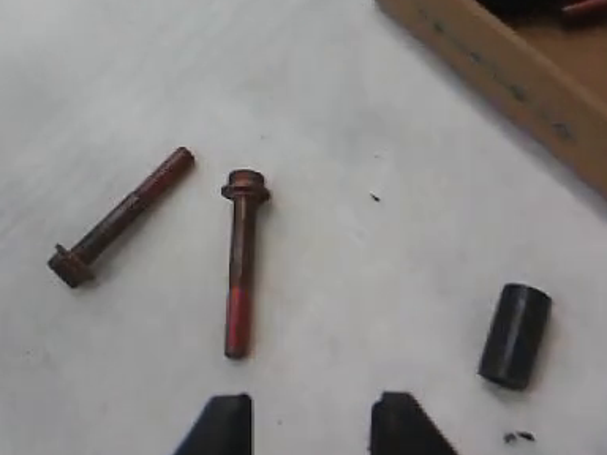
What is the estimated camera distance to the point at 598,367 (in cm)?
27.6

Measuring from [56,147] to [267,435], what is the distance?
0.524 feet

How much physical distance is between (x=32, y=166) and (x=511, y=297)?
0.21m

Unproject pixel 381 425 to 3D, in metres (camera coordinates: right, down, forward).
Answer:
(0.010, 0.025, 0.099)

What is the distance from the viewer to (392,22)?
1.115ft

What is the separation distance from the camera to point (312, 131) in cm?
32.7

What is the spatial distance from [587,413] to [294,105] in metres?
0.17

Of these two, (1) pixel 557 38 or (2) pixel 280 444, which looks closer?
(2) pixel 280 444

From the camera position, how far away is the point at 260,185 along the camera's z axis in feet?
1.02

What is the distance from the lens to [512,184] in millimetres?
305

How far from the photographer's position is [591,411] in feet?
0.89

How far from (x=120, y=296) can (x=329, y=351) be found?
89 millimetres

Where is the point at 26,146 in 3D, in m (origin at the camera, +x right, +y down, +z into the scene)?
(-0.124, -0.037, 0.348)

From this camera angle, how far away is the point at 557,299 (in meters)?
0.29

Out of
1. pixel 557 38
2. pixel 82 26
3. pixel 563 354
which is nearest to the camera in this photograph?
pixel 563 354

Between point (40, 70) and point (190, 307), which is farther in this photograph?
point (40, 70)

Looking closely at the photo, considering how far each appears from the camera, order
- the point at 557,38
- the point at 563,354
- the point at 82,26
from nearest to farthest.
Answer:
the point at 563,354 → the point at 557,38 → the point at 82,26

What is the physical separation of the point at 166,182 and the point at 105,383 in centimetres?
8.5

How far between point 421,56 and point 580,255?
0.354 ft

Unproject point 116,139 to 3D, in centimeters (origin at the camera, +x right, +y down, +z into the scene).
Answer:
(-8.3, -3.9, 34.1)

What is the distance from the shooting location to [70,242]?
32.7 centimetres

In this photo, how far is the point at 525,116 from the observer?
30.0cm

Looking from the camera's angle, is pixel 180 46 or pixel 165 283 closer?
pixel 165 283
